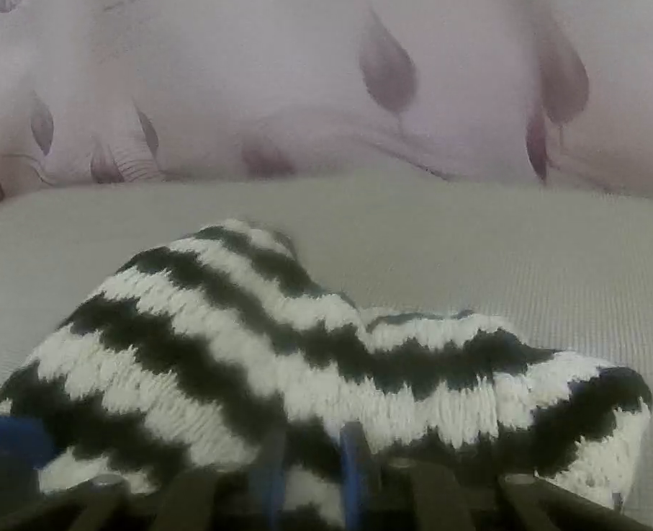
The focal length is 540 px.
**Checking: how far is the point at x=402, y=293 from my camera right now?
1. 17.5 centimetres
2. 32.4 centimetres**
2

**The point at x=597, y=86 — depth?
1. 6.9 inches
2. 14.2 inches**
2

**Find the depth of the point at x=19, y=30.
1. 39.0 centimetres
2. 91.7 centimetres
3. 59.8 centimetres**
3

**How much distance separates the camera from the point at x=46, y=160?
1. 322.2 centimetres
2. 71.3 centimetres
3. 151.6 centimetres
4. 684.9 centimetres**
2

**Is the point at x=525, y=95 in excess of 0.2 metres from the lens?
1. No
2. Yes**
2

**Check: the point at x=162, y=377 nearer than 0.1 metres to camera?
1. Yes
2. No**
2

